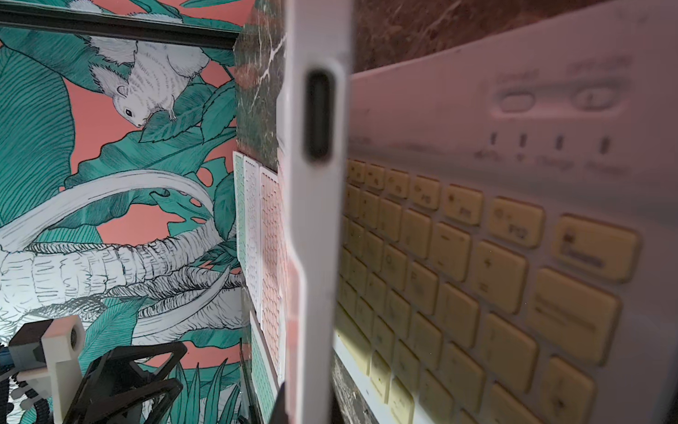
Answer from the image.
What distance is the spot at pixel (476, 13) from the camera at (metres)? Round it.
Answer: 0.11 metres.
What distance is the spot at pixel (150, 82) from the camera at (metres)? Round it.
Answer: 0.64 metres.
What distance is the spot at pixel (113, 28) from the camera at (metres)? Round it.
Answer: 0.58 metres.
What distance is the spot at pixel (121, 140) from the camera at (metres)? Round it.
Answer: 0.63 metres.
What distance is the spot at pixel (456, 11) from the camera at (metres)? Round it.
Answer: 0.12 metres.
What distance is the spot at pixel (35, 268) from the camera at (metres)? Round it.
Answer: 0.60 metres.
